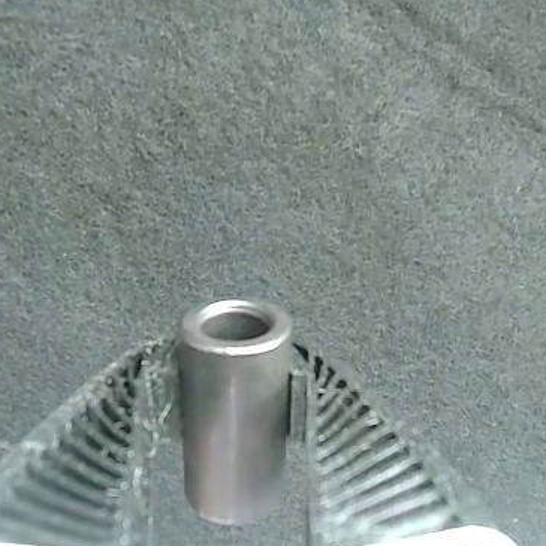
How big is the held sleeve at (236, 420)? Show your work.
Real size ≈ 4.2 cm
Edges: (232, 299), (240, 524)
Size in the image = √((240 - 232)² + (524 - 299)²) = 225 px
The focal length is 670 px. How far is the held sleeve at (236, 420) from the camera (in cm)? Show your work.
Depth = focal length × real size / size in the image = 670 × 4.2 / 225 = 12.5 cm
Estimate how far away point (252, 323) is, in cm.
12.5
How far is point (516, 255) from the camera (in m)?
0.18
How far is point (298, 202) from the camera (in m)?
0.17
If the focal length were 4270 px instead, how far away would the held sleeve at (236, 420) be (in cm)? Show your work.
Depth = focal length × real size / size in the image = 4270 × 4.2 / 225 = 79.7 cm
